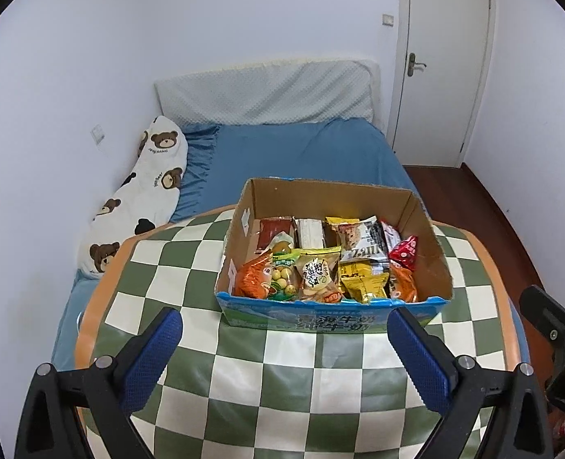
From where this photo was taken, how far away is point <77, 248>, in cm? 77.0 cm
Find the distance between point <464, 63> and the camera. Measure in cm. 119.5 cm
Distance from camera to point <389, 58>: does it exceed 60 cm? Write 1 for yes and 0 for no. 1
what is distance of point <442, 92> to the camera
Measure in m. 1.423 m
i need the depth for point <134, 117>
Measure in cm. 116.3 cm
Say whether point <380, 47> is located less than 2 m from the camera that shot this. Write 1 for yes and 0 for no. 1
